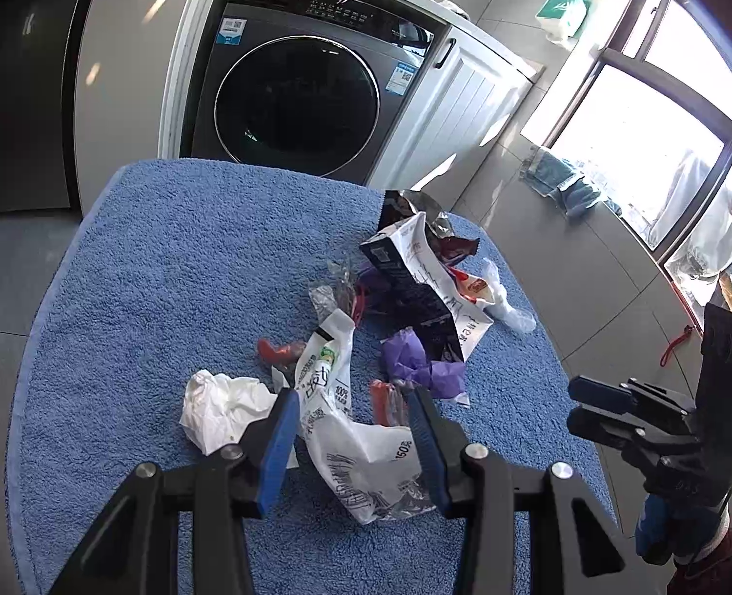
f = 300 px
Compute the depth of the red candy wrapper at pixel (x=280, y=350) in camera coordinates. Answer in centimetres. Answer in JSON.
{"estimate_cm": 18.9}

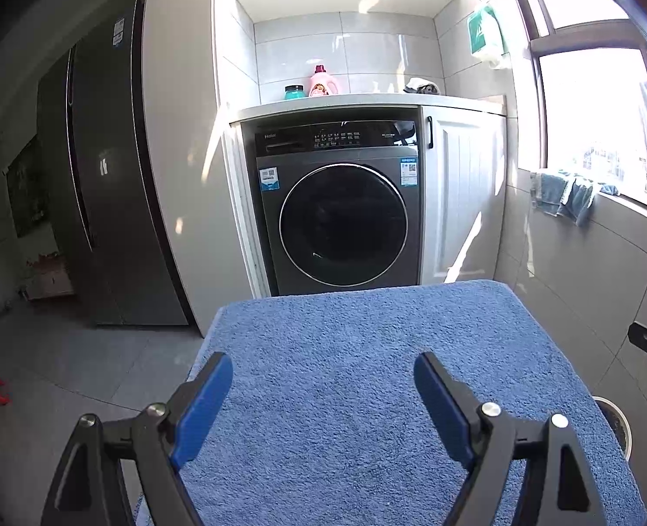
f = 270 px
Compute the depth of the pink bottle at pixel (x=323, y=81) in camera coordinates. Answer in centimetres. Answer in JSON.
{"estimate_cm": 123.5}

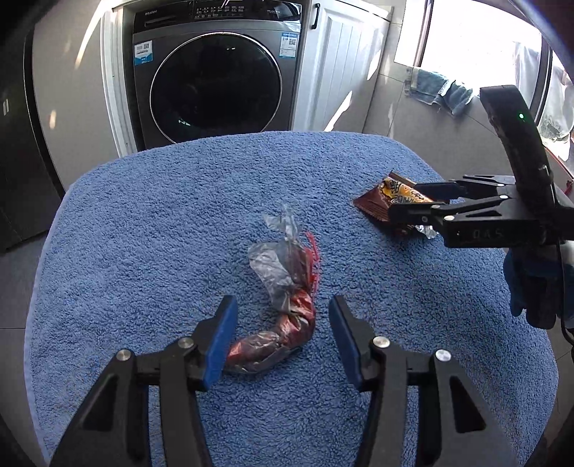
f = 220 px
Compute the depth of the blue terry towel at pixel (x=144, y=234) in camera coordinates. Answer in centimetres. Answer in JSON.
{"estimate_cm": 16.4}

